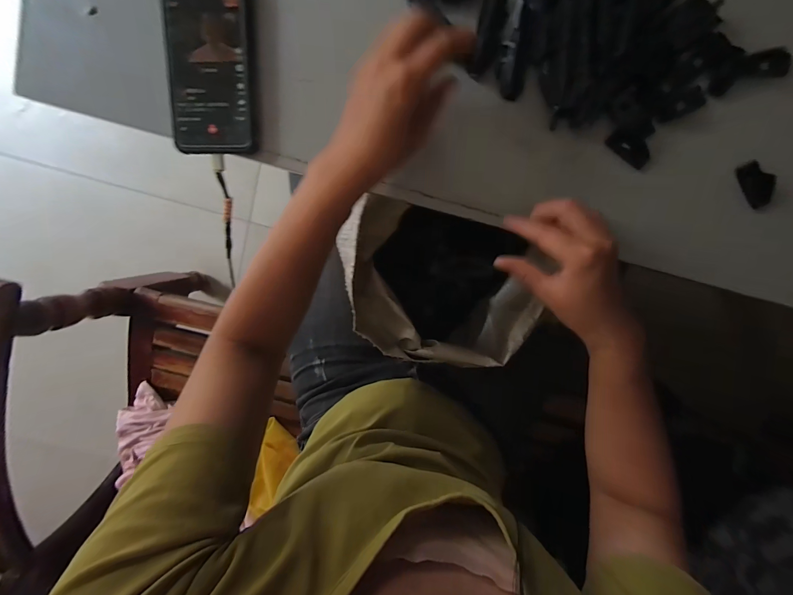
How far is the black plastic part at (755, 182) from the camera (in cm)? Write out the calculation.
Edges: (748, 161), (768, 204)
Real size ~ 4.3 cm
Size in the image = sqrt((768 - 748)**2 + (204 - 161)**2) = 47 px
Focal length ~ 350 px
Distance = focal length * real size / size in the image = 350 * 4.3 / 47 = 32.0 cm
